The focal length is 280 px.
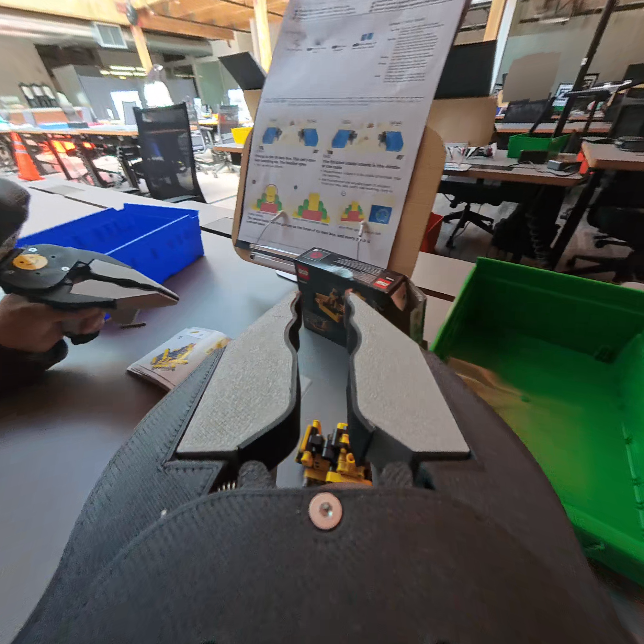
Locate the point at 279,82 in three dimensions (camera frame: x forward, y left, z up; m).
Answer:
(0.452, 0.069, 0.391)

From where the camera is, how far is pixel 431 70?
35.8 cm

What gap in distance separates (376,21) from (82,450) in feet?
2.194

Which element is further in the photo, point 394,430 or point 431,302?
point 431,302

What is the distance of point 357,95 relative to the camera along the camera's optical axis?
1.304 feet

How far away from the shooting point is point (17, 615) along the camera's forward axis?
0.201 meters

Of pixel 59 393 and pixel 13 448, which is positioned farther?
pixel 59 393

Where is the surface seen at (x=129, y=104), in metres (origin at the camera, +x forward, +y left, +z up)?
(3.922, 2.723, 3.069)

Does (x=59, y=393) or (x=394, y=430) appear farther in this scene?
(x=59, y=393)

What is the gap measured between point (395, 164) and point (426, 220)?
8.9 centimetres

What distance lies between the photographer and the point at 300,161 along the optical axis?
1.451 ft

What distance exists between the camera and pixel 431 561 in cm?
4.4

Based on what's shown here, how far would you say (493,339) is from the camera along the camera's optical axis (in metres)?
0.410

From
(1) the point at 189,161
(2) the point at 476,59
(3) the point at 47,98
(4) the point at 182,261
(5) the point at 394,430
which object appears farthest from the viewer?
(3) the point at 47,98

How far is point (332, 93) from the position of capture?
414 mm

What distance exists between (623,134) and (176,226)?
3247 millimetres

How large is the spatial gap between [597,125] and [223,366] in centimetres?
359.2

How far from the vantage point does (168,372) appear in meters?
0.350

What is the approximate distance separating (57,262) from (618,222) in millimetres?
2316

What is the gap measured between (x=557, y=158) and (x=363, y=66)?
1.742 meters

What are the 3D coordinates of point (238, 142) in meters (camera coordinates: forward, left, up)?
(2.355, 0.710, 1.526)

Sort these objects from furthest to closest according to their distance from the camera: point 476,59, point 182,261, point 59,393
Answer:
point 476,59
point 182,261
point 59,393

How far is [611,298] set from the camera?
0.338m
